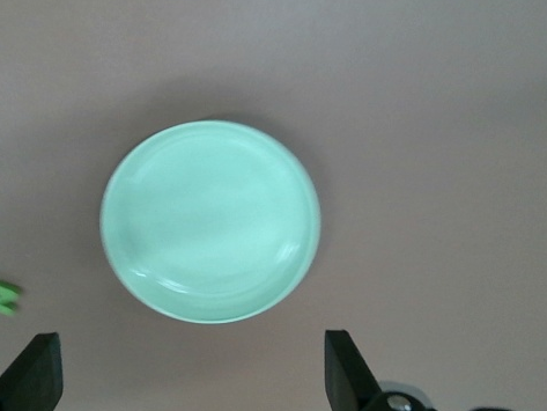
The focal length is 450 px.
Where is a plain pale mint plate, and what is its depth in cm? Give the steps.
Position in the image: (211, 210)
Edges: (101, 221), (319, 221)
Size in the image = 319 - 101 = 218 px
True size ≈ 20.0 cm
Distance from the camera = focal length × true size / size in the image = 450 × 20.0 / 218 = 41.3 cm
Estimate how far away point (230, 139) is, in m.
0.410
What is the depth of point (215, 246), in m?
0.439
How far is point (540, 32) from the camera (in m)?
0.388
